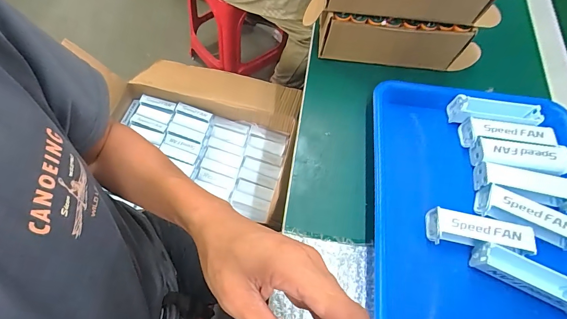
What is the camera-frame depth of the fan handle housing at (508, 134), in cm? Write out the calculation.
Opposite edges: (458, 133), (553, 130)
Real size across the view ≈ 12.3 cm
Size in the image = √((553 − 458)² + (133 − 130)²) = 95 px
Focal length ≈ 320 px
Distance = focal length × real size / size in the image = 320 × 12.3 / 95 = 41.4 cm
